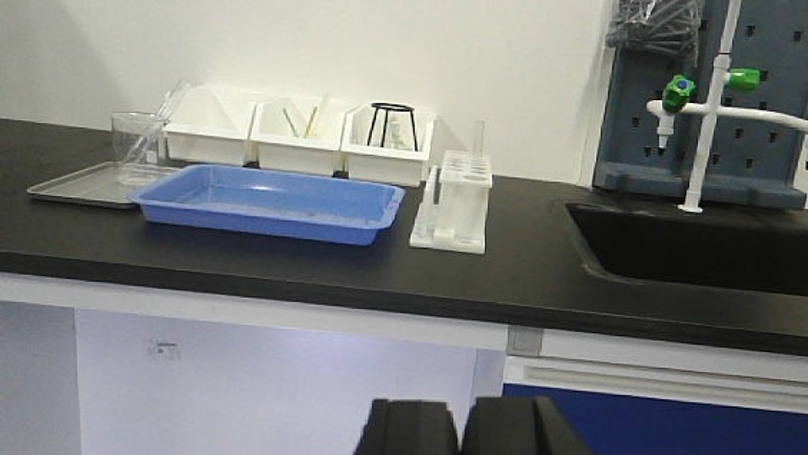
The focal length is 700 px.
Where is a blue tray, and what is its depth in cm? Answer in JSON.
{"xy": [223, 198], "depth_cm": 106.3}
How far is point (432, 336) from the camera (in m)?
0.78
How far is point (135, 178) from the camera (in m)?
1.04
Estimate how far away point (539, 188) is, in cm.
138.1
